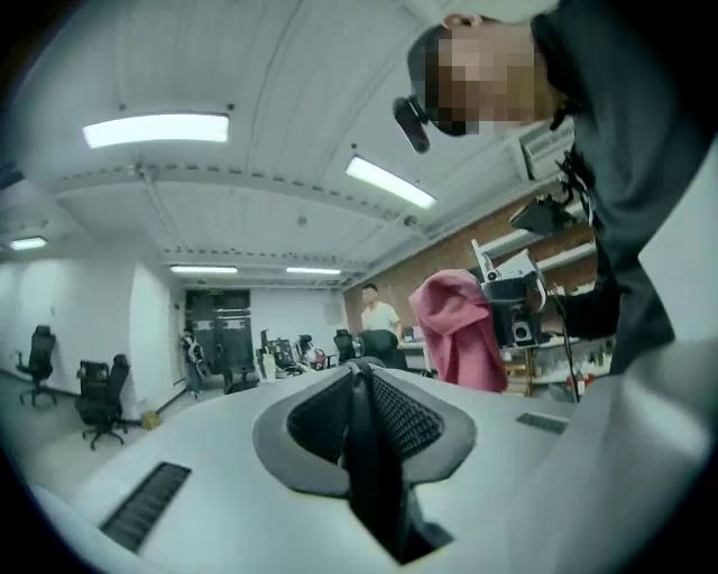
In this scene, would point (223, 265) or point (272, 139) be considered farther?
point (223, 265)

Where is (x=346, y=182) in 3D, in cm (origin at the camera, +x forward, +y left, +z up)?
(198.5, 20.0, 138.0)

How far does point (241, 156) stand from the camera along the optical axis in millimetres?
1266

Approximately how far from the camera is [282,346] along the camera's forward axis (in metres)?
1.620

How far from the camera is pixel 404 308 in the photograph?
156.54 inches

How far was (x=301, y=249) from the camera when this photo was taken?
11.636 ft

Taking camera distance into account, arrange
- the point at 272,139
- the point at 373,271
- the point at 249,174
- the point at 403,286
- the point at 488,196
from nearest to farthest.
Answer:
the point at 272,139 < the point at 249,174 < the point at 488,196 < the point at 403,286 < the point at 373,271

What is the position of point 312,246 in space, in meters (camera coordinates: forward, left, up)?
(3.485, 1.046, 0.906)

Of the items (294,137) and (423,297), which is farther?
(294,137)

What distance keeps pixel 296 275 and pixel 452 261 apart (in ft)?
12.638

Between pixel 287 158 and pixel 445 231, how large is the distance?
9.724ft

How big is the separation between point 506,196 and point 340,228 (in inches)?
117.08

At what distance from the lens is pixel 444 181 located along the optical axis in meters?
2.110

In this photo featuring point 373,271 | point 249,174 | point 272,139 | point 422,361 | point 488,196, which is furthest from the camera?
point 373,271

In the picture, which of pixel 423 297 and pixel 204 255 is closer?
pixel 423 297

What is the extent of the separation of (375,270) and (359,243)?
1.204 meters

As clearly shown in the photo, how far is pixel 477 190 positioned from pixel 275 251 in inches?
159.29

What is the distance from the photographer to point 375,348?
3.024ft

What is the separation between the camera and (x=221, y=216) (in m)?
1.997

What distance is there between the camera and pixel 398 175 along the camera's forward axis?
1.564m

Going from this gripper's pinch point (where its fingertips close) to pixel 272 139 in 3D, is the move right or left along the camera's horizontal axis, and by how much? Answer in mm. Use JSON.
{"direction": "left", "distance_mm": 871}

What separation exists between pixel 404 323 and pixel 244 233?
381.6 cm

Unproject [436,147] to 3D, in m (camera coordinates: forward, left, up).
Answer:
(1.557, -0.885, 1.660)

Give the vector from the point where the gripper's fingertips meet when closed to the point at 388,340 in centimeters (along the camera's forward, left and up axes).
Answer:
(92.1, -16.2, -27.3)

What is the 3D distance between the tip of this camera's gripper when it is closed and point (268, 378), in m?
1.842

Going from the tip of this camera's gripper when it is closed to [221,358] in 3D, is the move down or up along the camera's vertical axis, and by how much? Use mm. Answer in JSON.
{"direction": "down", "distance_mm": 1079}

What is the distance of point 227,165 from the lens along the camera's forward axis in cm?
128.8
